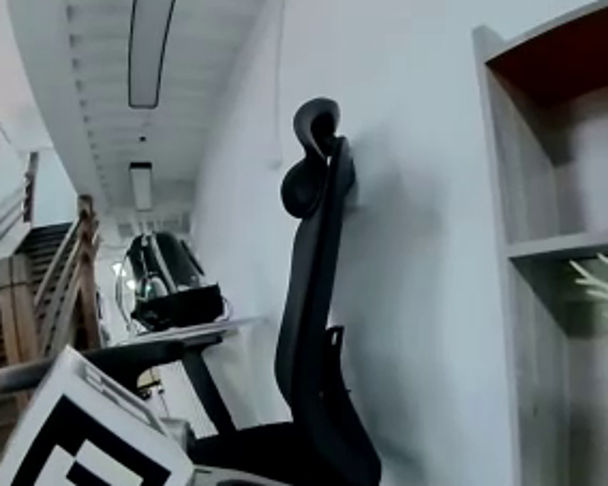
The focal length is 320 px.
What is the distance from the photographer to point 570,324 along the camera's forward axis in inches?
11.64

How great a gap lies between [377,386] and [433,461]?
0.739ft

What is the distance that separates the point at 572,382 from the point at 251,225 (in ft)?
5.076

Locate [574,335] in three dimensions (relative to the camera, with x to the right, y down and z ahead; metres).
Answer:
(0.319, 0.093, 0.289)

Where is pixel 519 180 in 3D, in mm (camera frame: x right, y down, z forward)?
(213, -80, 302)

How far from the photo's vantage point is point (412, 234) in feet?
1.993

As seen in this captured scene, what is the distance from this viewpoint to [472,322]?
1.490 feet

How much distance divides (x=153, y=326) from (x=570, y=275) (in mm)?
1078

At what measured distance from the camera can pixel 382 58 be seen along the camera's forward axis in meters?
0.744

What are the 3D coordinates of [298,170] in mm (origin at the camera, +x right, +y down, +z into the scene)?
(-16, -178, 874)

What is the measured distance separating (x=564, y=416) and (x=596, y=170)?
319mm

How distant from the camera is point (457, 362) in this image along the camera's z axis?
0.477m

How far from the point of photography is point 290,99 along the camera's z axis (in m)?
1.258

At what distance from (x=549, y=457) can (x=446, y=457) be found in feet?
0.946

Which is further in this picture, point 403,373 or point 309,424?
point 403,373

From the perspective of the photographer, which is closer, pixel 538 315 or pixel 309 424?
pixel 538 315

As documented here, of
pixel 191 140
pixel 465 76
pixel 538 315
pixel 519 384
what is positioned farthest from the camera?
pixel 191 140

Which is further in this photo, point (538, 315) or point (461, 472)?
point (461, 472)

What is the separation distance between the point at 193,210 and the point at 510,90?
13.612ft

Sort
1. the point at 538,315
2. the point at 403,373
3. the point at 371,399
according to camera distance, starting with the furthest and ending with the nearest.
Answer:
the point at 371,399 > the point at 403,373 > the point at 538,315

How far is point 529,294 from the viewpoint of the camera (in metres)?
0.277

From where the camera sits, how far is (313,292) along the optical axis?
522mm

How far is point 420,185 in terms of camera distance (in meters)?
0.593
